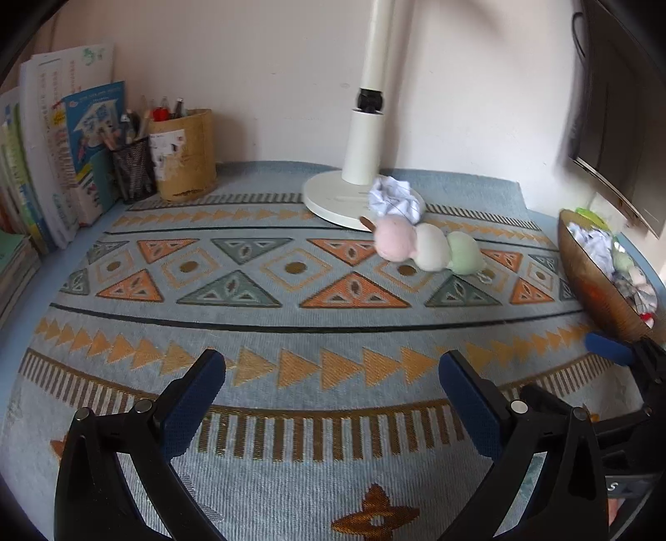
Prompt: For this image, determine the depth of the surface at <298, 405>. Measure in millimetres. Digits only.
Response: 132

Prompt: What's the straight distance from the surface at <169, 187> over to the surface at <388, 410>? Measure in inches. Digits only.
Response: 13.9

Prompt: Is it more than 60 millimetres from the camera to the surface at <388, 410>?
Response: Yes.

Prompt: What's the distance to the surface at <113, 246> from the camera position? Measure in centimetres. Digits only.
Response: 22.2

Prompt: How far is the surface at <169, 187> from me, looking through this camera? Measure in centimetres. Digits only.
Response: 28.2

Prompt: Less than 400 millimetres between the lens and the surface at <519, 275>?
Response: Yes.

